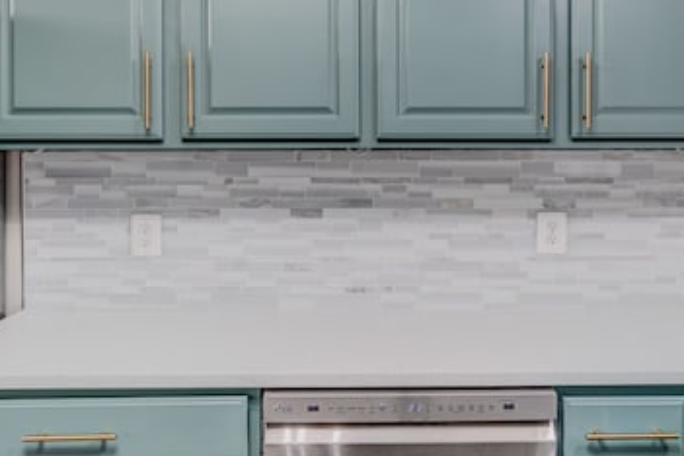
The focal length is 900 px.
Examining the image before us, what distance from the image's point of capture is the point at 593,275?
239cm

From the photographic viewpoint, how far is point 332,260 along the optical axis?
2442 millimetres

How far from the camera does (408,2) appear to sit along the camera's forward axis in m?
2.08

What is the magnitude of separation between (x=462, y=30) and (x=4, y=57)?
41.1 inches

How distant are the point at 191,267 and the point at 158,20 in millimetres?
675

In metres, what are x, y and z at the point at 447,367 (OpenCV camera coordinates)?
(0.21, 0.27, 1.74)

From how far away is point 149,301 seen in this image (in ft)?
8.15

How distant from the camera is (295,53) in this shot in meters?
2.11

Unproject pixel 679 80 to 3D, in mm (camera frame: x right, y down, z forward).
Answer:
(785, -345, 2037)

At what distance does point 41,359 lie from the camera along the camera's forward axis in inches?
74.5

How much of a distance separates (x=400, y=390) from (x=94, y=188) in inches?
45.5

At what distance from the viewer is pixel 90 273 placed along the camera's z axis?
2.49 meters

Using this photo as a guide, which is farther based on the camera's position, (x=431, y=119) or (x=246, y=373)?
(x=431, y=119)

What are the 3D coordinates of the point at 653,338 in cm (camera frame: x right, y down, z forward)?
(71, 25, 198)

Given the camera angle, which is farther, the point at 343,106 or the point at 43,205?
the point at 43,205

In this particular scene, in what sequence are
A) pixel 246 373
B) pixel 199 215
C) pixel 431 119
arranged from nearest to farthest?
pixel 246 373 → pixel 431 119 → pixel 199 215

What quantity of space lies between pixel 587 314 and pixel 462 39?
2.61 feet

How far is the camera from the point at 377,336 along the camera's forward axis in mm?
2083

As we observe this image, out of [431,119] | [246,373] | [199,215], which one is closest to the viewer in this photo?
[246,373]

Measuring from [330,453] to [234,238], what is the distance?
88 cm

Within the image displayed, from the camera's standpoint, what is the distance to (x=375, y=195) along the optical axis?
2.43 m

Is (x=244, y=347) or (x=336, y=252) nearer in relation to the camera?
(x=244, y=347)

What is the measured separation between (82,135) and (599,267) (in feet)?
4.43
